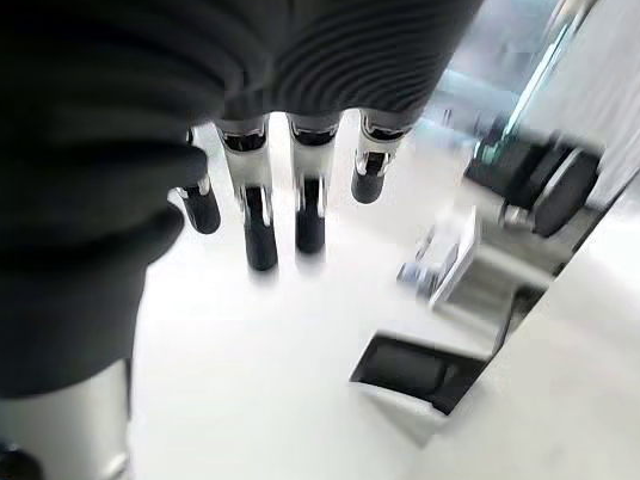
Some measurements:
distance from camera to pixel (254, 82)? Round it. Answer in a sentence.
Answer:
Pixel (254, 82) sits 3 in from the camera.
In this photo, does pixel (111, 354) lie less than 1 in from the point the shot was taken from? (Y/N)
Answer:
N
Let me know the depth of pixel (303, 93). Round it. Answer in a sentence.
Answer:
As far as I can tell, pixel (303, 93) is 3 in from the camera.
